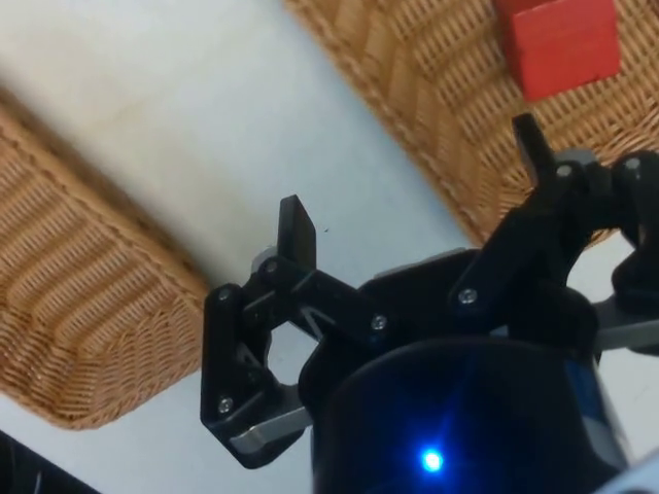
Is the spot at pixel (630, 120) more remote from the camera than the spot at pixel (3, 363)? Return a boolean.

False

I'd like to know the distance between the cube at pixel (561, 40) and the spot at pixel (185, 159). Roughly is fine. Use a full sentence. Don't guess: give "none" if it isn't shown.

The real-world distance between the cube at pixel (561, 40) and the spot at pixel (185, 159) is approximately 0.25 m.

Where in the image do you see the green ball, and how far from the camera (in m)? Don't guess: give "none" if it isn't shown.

none

